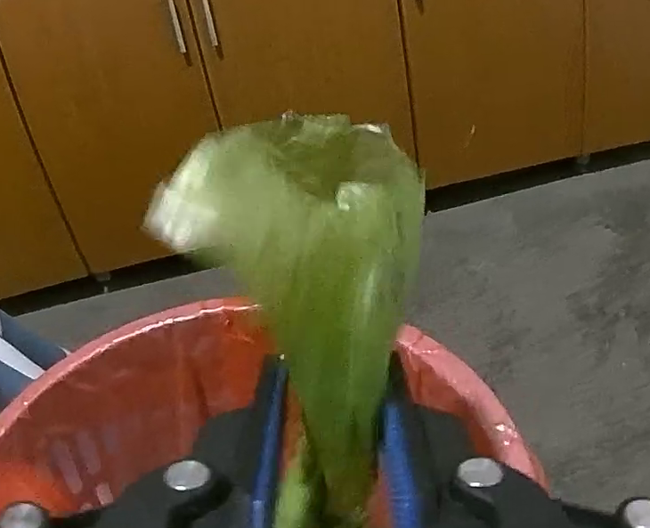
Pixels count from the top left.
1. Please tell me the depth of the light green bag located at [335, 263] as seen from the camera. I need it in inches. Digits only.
3.7
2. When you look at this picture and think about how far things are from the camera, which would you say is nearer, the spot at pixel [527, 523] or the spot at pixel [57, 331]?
spot at pixel [527, 523]
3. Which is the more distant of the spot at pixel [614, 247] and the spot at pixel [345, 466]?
spot at pixel [614, 247]
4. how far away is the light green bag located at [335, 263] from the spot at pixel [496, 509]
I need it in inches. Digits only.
1.9
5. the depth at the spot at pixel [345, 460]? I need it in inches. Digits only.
4.4
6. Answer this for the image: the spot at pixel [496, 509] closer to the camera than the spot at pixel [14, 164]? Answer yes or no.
Yes.
